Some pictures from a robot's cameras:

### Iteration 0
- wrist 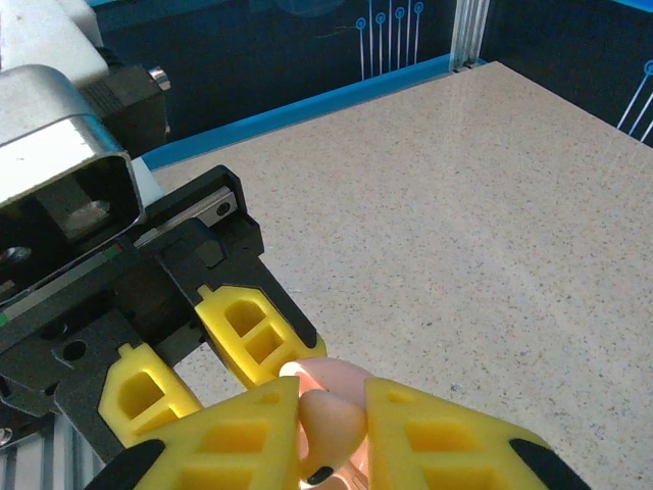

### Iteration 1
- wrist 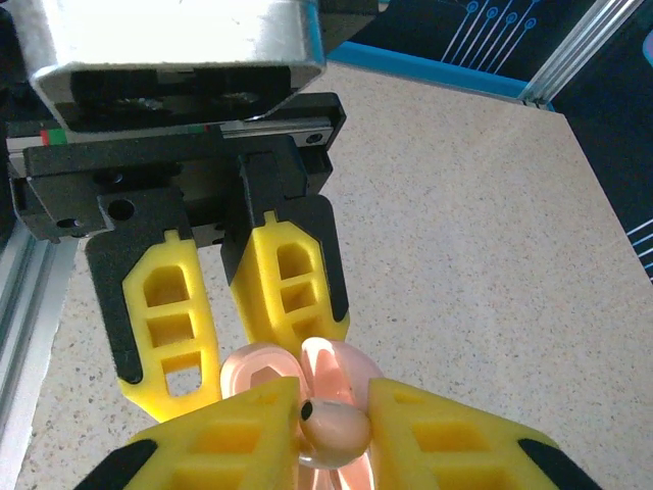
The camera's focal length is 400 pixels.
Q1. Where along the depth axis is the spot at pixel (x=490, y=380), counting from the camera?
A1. About 15.8 inches from the camera.

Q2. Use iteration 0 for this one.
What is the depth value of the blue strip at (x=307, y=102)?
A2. 27.8 inches.

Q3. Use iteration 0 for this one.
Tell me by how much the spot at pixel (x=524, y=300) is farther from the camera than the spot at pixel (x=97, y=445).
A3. Approximately 11.5 inches.

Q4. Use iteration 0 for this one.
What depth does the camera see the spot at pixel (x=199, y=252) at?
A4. Roughly 5.0 inches from the viewpoint.

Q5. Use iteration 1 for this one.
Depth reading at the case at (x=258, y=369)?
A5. The depth is 4.0 inches.

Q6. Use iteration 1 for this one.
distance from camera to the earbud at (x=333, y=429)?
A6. The camera is 3.2 inches from the earbud at (x=333, y=429).

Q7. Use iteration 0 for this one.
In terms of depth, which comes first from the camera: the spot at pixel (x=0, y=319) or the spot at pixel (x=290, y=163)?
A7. Should be the spot at pixel (x=0, y=319).

